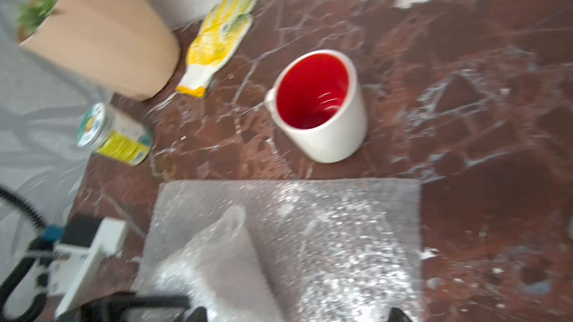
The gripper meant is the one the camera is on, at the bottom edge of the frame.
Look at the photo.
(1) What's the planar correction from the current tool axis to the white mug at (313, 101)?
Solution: right by 1.9 cm, up by 4.3 cm
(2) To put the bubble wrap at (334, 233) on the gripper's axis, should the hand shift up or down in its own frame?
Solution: down
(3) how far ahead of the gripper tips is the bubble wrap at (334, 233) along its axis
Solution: 14.8 cm
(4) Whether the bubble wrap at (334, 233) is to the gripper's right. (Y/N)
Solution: Y
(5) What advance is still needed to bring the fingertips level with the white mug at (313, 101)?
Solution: 22.7 cm
